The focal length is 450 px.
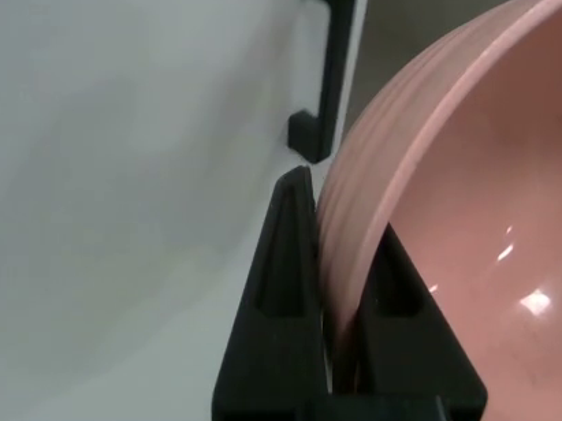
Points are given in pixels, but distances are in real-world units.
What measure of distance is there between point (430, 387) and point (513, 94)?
9.3cm

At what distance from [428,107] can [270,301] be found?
1.88 inches

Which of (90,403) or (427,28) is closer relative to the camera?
(90,403)

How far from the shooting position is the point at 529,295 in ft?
0.513

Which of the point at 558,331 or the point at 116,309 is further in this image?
the point at 116,309

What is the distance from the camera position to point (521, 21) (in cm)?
7.7

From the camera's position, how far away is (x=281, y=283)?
0.305ft

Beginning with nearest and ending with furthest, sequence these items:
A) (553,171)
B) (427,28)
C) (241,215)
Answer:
(553,171) < (241,215) < (427,28)

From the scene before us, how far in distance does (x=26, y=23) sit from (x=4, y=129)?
3.6 centimetres

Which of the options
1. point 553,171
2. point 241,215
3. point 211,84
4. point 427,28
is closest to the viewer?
point 553,171

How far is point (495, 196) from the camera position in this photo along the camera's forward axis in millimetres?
149

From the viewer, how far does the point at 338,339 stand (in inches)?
3.31

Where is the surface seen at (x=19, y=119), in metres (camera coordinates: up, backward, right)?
(0.030, -0.152, -0.087)

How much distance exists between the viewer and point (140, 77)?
172mm

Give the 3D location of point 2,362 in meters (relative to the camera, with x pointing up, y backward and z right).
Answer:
(-0.072, -0.214, -0.131)

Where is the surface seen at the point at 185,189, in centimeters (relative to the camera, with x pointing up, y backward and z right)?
(1.0, -22.6, -4.7)

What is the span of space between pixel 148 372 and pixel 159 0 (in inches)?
9.65

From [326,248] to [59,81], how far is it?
0.113m

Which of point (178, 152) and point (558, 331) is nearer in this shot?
point (558, 331)

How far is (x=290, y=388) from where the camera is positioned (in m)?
0.072

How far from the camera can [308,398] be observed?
0.069 m

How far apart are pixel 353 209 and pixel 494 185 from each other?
8.1 centimetres

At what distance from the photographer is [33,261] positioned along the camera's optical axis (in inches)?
7.52
